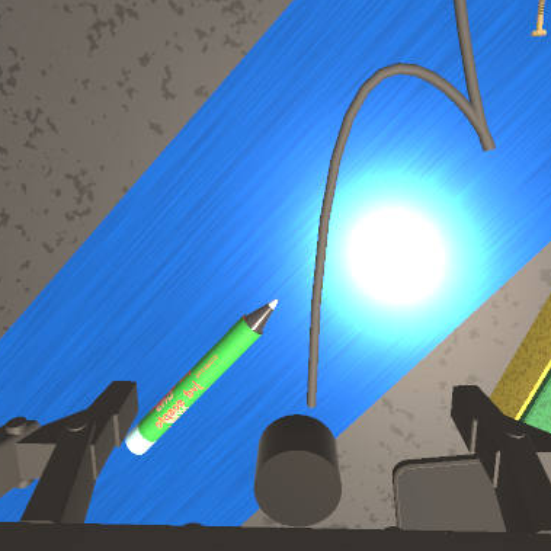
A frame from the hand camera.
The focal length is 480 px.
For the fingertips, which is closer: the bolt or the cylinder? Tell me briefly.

The cylinder.

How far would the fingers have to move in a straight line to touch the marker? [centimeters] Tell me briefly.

17.0 cm in a straight line.

